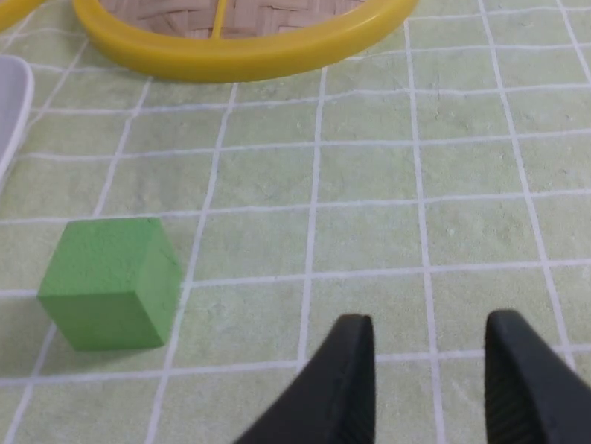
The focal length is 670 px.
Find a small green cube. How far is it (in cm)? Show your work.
Location: (110, 282)
Edges: (39, 286), (182, 282)
Size in the image = sqrt((182 - 39)**2 + (286 - 282)**2) = 143 px
Real size ~ 5.2 cm
Distance from the camera = focal length * real size / size in the image = 670 * 5.2 / 143 = 24.4 cm
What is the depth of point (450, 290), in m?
0.265
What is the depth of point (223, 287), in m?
0.270
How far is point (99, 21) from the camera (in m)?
0.397
